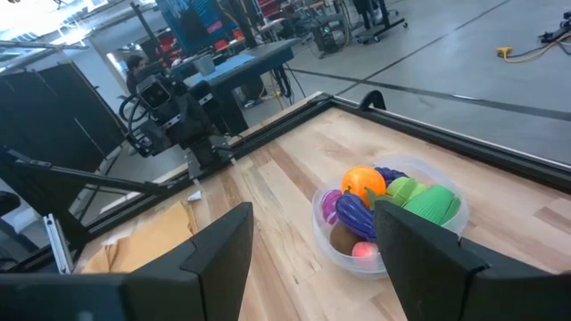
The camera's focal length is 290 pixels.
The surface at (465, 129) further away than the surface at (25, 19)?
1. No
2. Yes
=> 1. No
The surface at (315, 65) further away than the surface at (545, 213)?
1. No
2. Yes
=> 2. Yes
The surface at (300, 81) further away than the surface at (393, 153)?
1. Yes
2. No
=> 1. Yes
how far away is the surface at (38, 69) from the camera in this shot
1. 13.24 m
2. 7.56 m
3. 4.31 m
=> 3. 4.31 m
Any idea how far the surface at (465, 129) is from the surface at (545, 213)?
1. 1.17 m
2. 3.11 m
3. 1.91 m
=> 3. 1.91 m
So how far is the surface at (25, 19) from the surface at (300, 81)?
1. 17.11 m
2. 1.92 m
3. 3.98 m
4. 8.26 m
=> 3. 3.98 m
